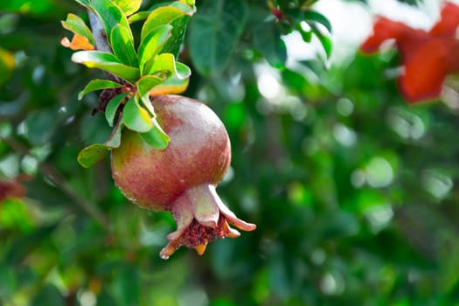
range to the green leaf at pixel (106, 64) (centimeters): 54.3
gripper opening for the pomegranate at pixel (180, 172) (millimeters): 57
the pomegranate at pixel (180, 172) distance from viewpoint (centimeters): 56.8
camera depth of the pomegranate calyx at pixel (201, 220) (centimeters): 57.3
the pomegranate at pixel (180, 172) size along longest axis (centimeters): 8.1
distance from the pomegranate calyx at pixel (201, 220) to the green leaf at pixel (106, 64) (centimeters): 9.4
